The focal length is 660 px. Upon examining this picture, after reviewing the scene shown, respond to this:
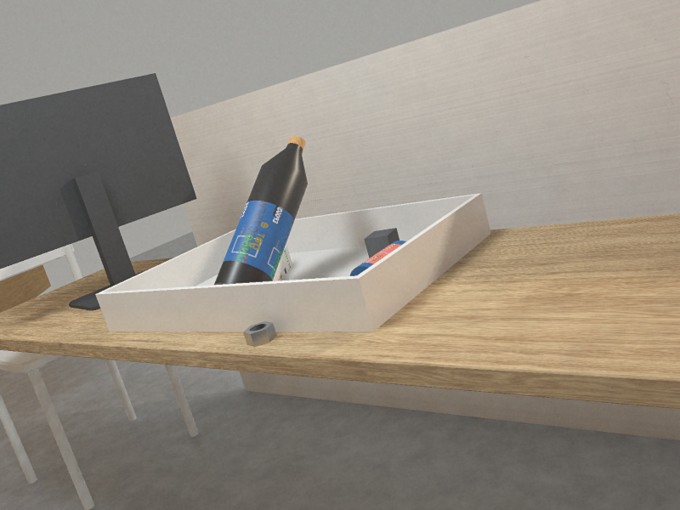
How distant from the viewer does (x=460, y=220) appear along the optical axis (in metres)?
1.08

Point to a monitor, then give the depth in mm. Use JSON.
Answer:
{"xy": [87, 172], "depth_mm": 1496}

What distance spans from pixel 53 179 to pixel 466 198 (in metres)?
0.90

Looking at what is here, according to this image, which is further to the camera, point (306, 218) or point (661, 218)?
point (306, 218)

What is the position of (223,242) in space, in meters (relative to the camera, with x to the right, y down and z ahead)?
(-0.257, -0.027, 1.454)

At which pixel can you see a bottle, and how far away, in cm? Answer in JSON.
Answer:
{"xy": [267, 218], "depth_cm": 109.3}

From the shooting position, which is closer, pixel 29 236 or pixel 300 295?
pixel 300 295

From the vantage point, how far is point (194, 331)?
3.546 feet

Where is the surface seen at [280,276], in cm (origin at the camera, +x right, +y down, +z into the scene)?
(-11.0, 4.1, 123.5)

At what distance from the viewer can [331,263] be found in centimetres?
125.2

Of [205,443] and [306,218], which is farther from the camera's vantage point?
[205,443]

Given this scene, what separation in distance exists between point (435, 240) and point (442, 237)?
2.3 cm

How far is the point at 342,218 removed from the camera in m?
1.33

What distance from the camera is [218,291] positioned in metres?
1.01

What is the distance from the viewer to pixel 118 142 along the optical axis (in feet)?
5.07

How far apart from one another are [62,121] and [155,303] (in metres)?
0.59

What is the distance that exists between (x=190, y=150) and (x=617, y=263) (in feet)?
4.96

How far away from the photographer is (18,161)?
4.593ft

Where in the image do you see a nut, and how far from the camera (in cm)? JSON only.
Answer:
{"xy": [259, 333], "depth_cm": 92.5}

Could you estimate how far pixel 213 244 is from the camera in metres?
1.43
